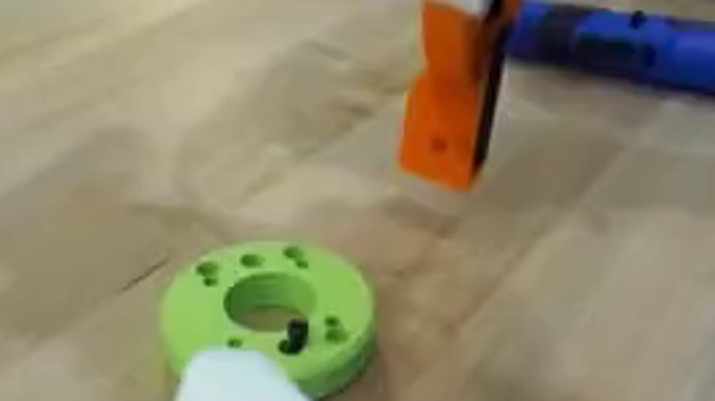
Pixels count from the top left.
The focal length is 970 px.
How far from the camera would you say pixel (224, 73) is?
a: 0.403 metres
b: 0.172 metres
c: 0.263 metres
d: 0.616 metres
d

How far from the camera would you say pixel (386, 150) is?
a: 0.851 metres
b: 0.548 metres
b

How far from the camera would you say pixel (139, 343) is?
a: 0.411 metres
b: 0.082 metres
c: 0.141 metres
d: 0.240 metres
a

